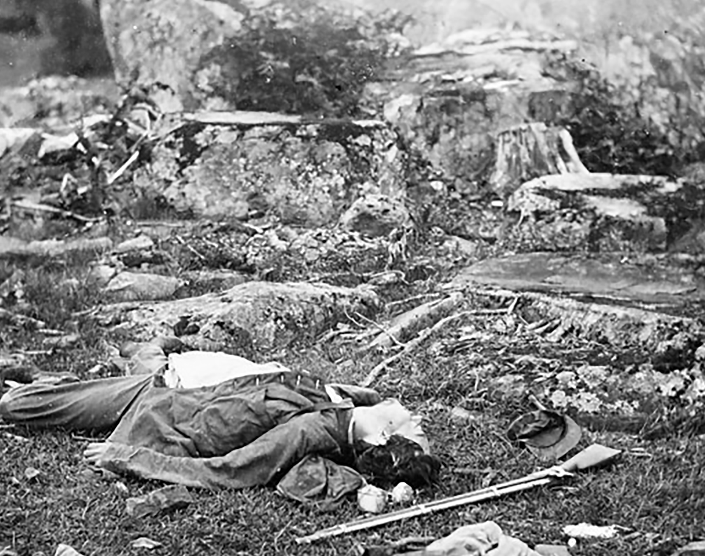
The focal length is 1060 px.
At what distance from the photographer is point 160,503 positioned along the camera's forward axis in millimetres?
4322

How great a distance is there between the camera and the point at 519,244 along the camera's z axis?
5373mm

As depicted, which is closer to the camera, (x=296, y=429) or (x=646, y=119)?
(x=296, y=429)

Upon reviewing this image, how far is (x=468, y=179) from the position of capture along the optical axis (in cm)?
544

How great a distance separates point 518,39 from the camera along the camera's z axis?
17.5 ft

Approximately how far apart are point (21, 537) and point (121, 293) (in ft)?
5.32

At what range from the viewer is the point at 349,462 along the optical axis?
15.1 feet

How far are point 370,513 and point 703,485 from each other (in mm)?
1470

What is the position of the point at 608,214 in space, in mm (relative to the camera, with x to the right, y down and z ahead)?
(1280, -316, 5293)

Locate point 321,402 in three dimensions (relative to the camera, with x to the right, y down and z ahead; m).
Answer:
(-0.14, 0.57, 4.84)

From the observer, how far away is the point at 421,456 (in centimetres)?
451

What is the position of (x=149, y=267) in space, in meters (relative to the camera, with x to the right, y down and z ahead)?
(-1.07, -0.05, 5.57)

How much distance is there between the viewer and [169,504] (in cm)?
433

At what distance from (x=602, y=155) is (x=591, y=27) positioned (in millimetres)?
644

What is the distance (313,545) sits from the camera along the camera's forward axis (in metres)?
4.19

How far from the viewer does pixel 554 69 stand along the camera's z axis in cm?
535

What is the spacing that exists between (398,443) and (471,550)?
0.69 meters

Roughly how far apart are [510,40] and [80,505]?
303 cm

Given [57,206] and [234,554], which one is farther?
[57,206]

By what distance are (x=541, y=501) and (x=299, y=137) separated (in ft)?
7.31

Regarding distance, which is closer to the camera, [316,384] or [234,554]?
[234,554]
